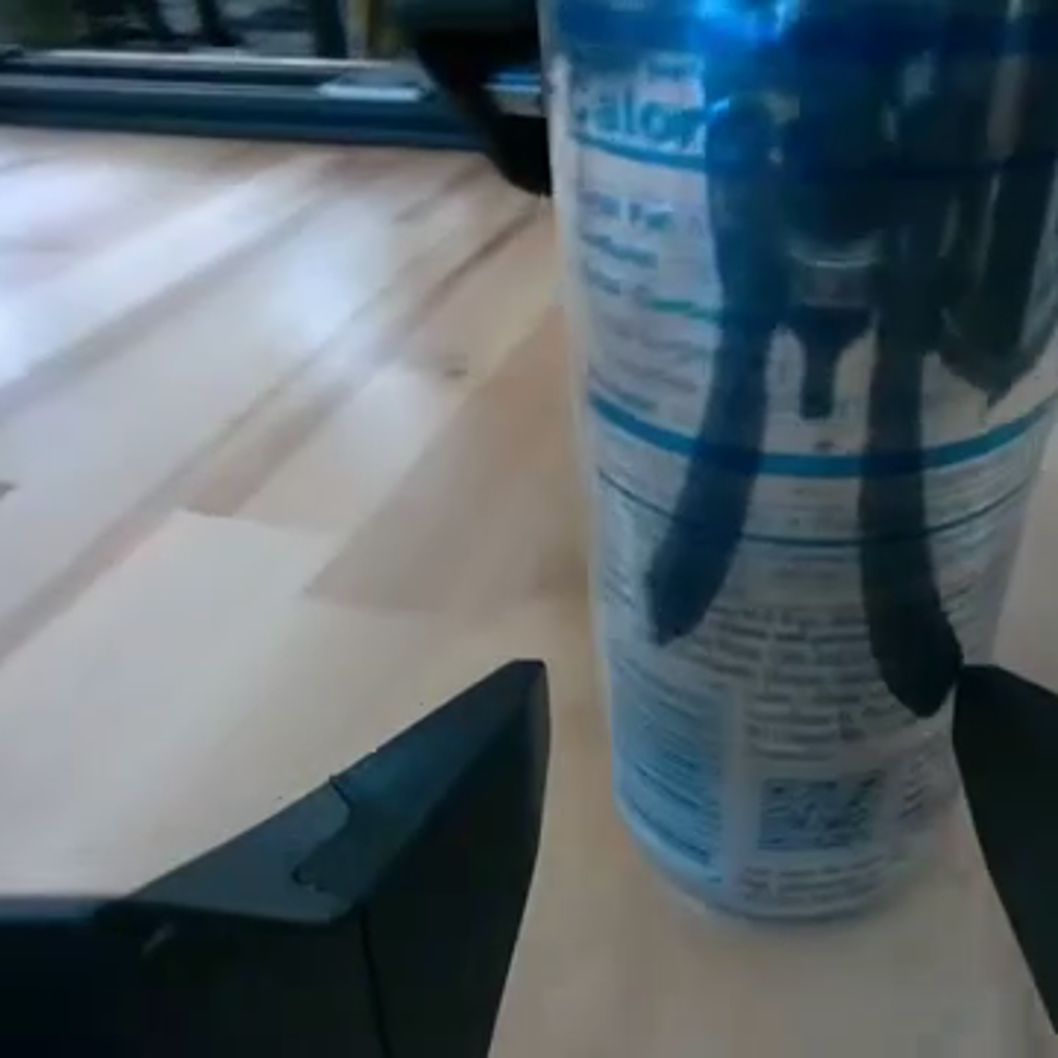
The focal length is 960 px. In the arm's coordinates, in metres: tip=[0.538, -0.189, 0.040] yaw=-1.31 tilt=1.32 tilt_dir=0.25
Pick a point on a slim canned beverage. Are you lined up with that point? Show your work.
Slim canned beverage: at (830, 157)
Spot straight below the gripper: (754, 704)
Error right in the picture ≈ 0.001 m
Error up in the picture ≈ -0.005 m, after correcting for the viewing angle (in raw pixels, the point is above the landing spot)
Picture right, in the arm's axes = (cos(yaw), sin(yaw)) = (cos(-1.31), sin(-1.31)) = (0.258, -0.966)
Picture up, in the arm's axes = (-sin(yaw), cos(yaw)) = (0.966, 0.258)
Move = error right × picture right + error up × picture up = 0.001 × (0.258, -0.966) + (-0.005) × (0.966, 0.258) = (-0.005, -0.002) m
New position = tip + move = (0.538, -0.189) + (-0.005, -0.002) = (0.533, -0.191) m
Length of the move = √((-0.005)² + (-0.002)²) = 0.005 m
Lined up (within 0.02 m)? 0.005 < 0.02, so yes
